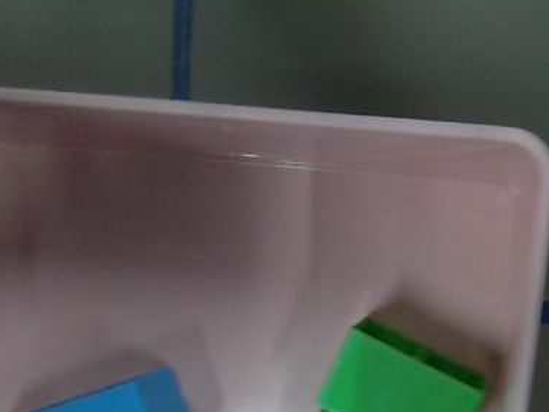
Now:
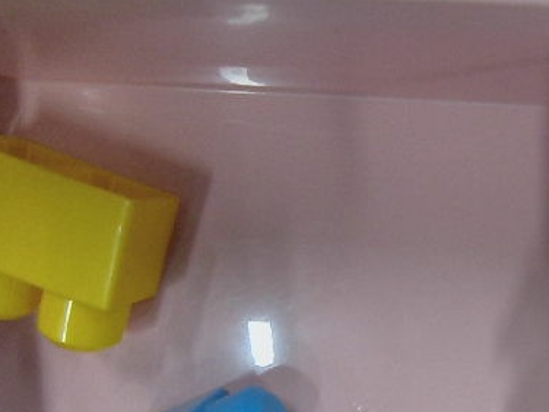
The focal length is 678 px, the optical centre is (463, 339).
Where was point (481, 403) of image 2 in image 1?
[267, 395]
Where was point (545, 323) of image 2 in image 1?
[311, 333]
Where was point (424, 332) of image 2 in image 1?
[221, 339]
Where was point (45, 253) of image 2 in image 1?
out of view
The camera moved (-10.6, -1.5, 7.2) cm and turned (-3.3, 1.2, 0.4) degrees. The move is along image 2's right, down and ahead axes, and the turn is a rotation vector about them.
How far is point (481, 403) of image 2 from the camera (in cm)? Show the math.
Same point in image 1: (267, 395)
Lens distortion: small
With the camera's turn undone = (267, 395) rotated by (3.3, -1.2, -0.4) degrees = (252, 357)
Parallax in x = 252 - 481 = -229 px
Pixels from centre = 252 - 463 = -211 px
Depth = (focal length * move right - pixels from centre * move ahead) / parallax = (678 * (-10.6) - (-211) * 7.2) / (-229) = (-7186.8 - (-1519.2)) / (-229) = -5667.6 / (-229) = 24.7 cm
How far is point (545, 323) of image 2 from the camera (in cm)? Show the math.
Same point in image 1: (311, 333)
Lens distortion: small
With the camera's turn undone = (311, 333) rotated by (3.3, -1.2, -0.4) degrees = (295, 295)
Parallax in x = 295 - 545 = -250 px
Pixels from centre = 295 - 463 = -168 px
Depth = (focal length * move right - pixels from centre * move ahead) / parallax = (678 * (-10.6) - (-168) * 7.2) / (-250) = (-7186.8 - (-1209.6)) / (-250) = -5977.2 / (-250) = 23.9 cm
